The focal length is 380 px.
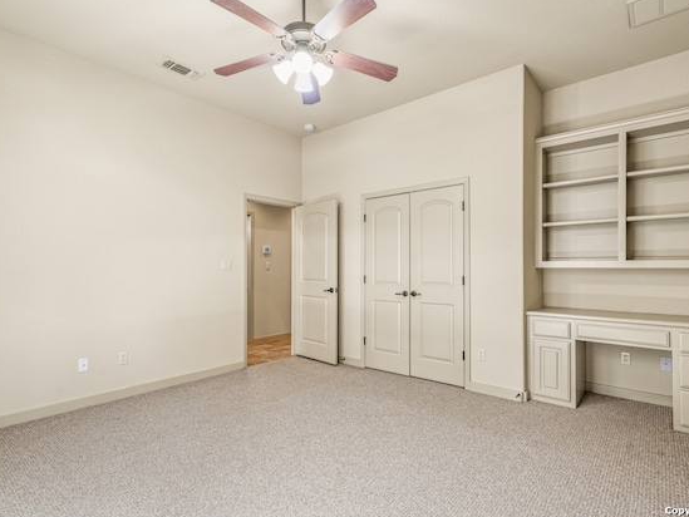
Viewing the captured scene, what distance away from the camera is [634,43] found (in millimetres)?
3163

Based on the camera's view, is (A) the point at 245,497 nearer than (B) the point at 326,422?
Yes

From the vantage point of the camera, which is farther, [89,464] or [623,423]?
[623,423]

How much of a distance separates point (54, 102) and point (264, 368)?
337 cm

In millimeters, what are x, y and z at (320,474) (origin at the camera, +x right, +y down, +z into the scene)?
(-140, 1276, 2254)

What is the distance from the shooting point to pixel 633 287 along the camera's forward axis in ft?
11.6

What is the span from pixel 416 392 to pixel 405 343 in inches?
26.5

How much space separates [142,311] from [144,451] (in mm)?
1594

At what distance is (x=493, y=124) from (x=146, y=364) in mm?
4146

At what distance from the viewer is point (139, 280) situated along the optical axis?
12.5ft

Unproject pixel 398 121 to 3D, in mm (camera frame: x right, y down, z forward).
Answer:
(626, -1590, 4460)

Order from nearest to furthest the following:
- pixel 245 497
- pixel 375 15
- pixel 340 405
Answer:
1. pixel 245 497
2. pixel 375 15
3. pixel 340 405

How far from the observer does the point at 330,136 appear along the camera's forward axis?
5199 mm

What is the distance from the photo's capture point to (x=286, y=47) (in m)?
2.58

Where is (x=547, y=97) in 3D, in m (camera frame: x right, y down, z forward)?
(2.13, -1.68, 4.02)

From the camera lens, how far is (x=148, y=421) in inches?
121

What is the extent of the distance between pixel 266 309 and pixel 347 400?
3562 millimetres

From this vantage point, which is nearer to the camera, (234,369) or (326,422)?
(326,422)

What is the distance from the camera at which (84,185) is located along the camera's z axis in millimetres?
3445

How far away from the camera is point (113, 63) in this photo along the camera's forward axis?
3.55 metres

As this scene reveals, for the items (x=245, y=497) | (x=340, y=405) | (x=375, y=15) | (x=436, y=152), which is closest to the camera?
(x=245, y=497)

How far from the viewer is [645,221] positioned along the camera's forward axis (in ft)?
11.3

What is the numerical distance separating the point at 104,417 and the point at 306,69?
3.14 metres
